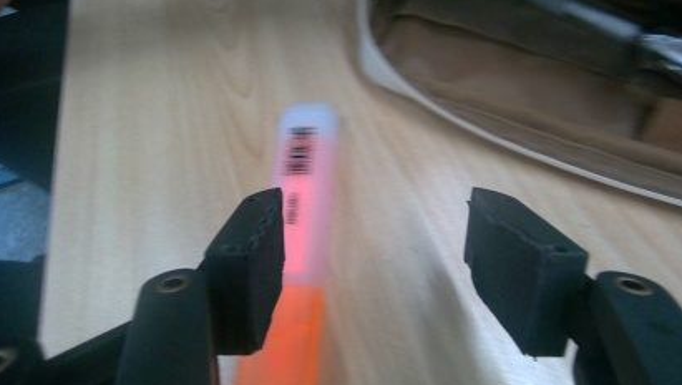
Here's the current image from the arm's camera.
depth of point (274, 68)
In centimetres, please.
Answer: 19.0 centimetres.
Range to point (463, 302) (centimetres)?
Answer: 12.2 centimetres.
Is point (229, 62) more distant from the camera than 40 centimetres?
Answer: No.
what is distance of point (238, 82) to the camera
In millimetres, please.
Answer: 189 millimetres.
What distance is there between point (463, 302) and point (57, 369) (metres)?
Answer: 0.109 metres.
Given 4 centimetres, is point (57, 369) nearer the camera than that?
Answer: No.
